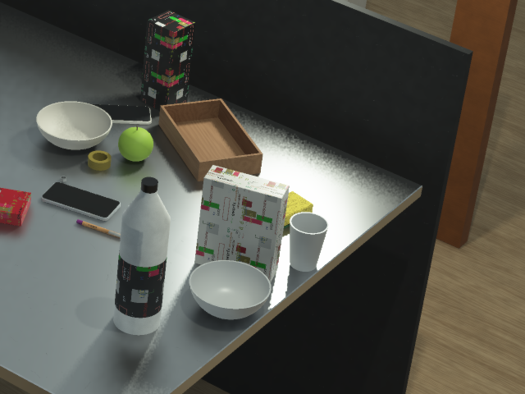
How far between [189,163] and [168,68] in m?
0.253

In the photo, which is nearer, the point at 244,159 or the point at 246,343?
the point at 244,159

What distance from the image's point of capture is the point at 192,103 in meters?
4.062

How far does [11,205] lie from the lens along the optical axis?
3683 millimetres

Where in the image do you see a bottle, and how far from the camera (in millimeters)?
(142, 262), 3332 millimeters

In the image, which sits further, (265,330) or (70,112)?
(265,330)

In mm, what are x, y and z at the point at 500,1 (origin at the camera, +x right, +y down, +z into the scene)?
(639, -525, 4949)

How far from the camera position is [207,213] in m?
3.566

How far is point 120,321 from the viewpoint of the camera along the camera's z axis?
3.419 metres

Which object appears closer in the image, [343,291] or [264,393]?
[343,291]

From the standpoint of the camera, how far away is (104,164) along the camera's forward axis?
12.711 ft

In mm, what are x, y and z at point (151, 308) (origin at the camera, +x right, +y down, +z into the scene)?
(-205, 205, 3397)

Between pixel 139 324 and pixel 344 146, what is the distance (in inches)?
36.48

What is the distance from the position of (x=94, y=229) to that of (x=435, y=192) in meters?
0.815

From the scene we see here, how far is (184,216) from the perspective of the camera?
3771 millimetres

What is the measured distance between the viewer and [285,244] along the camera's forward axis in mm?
3727

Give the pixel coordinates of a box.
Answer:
(167, 60)

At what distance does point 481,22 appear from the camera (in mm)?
5011

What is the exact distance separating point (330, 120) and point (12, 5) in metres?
0.925
